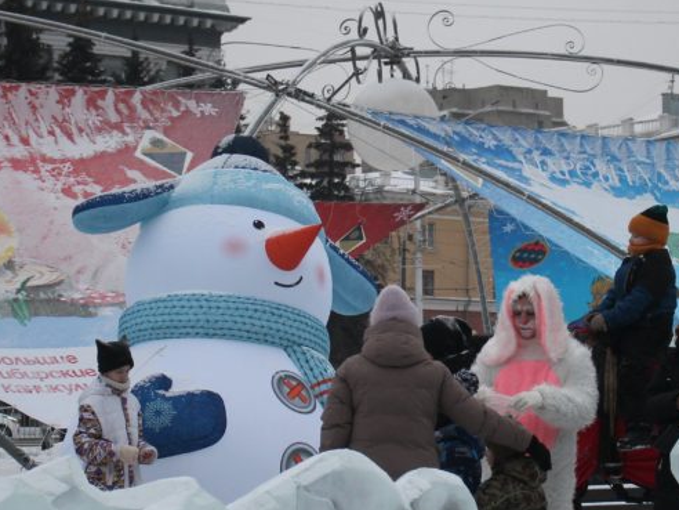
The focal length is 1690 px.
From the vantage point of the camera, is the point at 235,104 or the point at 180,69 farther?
the point at 180,69

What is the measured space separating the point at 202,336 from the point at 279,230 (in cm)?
80

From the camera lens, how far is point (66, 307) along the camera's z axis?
38.6 ft

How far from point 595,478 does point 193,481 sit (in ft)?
26.7

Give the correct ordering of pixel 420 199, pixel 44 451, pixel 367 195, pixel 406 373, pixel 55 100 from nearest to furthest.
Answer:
pixel 406 373 < pixel 55 100 < pixel 44 451 < pixel 420 199 < pixel 367 195

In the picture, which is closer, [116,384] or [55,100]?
[116,384]

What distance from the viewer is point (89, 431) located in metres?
7.44

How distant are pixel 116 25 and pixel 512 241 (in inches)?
1244

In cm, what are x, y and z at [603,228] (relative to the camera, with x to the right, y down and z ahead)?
(217, -22, 1373)

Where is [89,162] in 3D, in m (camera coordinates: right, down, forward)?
(-1.88, -0.70, 12.88)

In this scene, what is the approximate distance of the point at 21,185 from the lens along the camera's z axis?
12418 mm

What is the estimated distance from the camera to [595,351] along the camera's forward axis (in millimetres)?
8428

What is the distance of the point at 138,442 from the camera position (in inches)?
301

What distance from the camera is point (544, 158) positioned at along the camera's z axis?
14.9 metres

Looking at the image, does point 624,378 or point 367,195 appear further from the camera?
point 367,195

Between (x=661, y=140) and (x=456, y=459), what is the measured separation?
1022cm

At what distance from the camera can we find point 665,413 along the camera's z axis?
758 centimetres

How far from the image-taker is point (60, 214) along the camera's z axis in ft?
40.3

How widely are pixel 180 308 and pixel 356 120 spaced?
21.1ft

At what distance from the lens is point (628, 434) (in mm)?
8329

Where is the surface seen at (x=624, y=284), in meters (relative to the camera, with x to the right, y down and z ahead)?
(1.43, 0.15, 8.39)

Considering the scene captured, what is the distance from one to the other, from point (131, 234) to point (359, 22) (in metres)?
3.68

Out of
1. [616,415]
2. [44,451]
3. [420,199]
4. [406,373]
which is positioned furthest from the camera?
[420,199]
